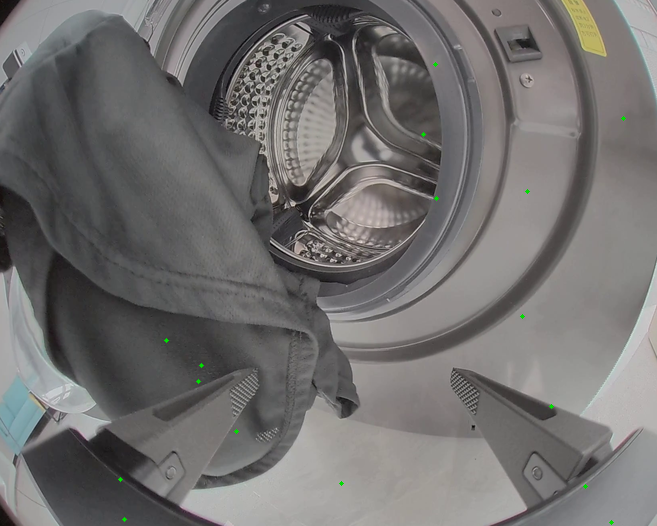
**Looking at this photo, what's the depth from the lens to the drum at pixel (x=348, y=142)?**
It's about 38.1cm away.

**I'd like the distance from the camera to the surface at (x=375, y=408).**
About 28.4cm.

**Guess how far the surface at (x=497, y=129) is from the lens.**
Around 7.7cm.

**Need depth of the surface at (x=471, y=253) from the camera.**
The surface at (x=471, y=253) sits about 11.7cm away.

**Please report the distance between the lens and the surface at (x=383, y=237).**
Maybe 45.3cm.

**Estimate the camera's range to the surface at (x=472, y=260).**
The depth is 11.9cm.

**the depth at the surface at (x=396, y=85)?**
I'd say 29.9cm.

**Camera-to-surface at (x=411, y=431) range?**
The camera is 29.0cm from the surface at (x=411, y=431).

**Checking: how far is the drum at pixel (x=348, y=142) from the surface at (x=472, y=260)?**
approx 36.0cm

